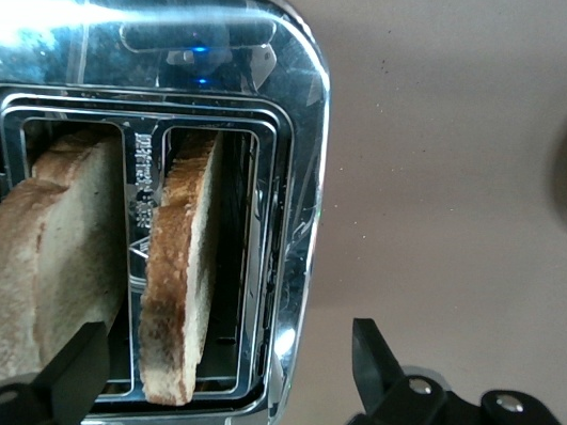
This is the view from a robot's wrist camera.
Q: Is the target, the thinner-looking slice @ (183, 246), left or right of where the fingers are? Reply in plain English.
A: Left, I think.
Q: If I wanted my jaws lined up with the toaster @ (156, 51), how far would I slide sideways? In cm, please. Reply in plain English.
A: Maybe 2.5 cm left.
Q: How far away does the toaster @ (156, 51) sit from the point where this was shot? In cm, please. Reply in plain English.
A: Maybe 14.2 cm.
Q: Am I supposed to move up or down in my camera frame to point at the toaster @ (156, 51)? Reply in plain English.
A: Up in the wrist-cam view.
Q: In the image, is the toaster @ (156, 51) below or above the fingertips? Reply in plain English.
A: In the image, the toaster @ (156, 51) is above the fingertips.
